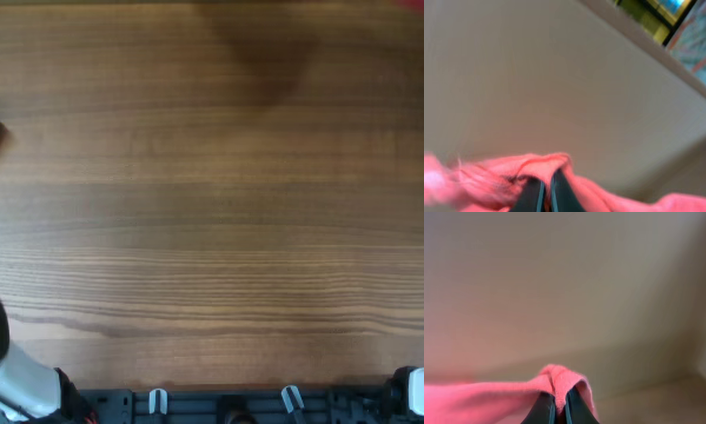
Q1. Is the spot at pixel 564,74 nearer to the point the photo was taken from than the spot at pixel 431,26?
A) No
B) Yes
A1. A)

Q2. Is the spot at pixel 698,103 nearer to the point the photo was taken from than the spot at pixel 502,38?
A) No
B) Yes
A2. A)

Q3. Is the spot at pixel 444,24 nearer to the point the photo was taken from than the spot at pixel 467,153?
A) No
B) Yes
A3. B)

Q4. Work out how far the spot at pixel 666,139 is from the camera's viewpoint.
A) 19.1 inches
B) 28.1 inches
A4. B)

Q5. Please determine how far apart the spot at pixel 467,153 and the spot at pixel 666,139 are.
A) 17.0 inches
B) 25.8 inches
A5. B)

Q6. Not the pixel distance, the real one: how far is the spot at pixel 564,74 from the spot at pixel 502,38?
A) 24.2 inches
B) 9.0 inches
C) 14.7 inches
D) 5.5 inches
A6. D)

